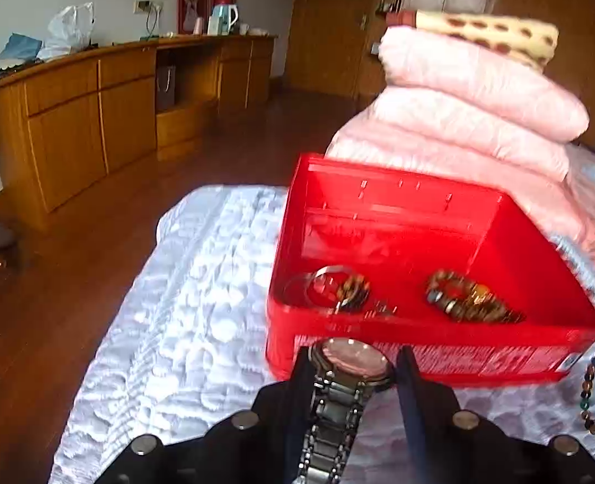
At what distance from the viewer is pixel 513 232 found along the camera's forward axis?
32.4cm

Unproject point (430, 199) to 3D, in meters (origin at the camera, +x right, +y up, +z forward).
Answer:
(0.151, 0.052, 0.369)

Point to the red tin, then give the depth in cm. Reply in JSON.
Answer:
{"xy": [431, 354], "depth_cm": 18.1}

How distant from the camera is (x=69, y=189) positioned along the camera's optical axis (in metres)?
1.243

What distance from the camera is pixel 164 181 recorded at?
1.582m

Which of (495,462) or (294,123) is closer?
(495,462)

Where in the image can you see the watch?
[351, 363]

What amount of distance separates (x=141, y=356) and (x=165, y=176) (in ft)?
5.207

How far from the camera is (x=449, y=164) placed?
0.782 m

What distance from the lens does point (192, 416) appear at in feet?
0.597

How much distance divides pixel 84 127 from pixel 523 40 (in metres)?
1.646

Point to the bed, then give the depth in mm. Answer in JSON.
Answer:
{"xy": [200, 310], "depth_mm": 254}

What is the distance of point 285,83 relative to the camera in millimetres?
3920

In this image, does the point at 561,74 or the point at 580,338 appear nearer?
the point at 580,338

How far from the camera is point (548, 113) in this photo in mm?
715

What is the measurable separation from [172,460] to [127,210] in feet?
4.893

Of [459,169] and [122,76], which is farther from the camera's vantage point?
[122,76]

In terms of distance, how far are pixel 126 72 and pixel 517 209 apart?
5.440ft

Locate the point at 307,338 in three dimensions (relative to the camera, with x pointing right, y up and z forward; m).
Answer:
(0.005, -0.052, 0.180)

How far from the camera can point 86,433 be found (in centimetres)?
15.9
